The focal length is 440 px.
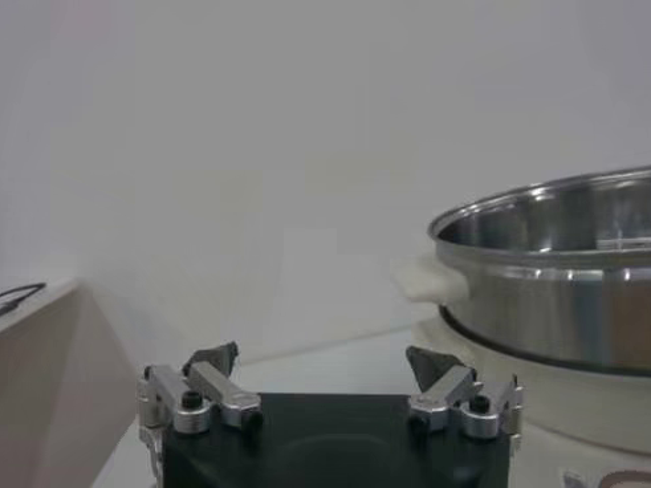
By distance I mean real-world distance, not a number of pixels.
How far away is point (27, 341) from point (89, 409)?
15.4cm

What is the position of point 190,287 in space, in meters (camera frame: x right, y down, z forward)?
(-0.216, 0.069, 0.687)

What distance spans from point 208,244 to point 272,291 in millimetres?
124

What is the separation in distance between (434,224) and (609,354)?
19.2 centimetres

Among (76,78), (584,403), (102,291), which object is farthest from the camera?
(102,291)

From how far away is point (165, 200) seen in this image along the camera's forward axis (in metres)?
0.656

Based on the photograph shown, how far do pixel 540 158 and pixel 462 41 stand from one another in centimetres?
20.8

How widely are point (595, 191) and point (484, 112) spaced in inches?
9.47

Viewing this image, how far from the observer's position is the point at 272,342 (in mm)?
713

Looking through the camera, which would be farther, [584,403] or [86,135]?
[86,135]

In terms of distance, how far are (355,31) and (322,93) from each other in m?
0.097

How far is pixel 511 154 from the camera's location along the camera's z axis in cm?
66.4

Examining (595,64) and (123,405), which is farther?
(123,405)

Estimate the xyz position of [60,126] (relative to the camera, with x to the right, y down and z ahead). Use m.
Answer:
(-0.394, -0.174, 0.627)

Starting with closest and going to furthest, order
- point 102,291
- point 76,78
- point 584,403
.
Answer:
point 584,403, point 76,78, point 102,291

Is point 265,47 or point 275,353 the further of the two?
point 275,353

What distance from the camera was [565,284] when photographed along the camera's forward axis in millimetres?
264

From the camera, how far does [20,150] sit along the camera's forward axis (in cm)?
63.0

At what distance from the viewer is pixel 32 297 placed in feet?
1.823

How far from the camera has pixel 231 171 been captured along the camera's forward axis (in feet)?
2.141

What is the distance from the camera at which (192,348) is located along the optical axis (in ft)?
2.333

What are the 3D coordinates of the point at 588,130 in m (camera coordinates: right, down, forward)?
(0.388, -0.167, 0.658)

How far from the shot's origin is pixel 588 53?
0.636 meters
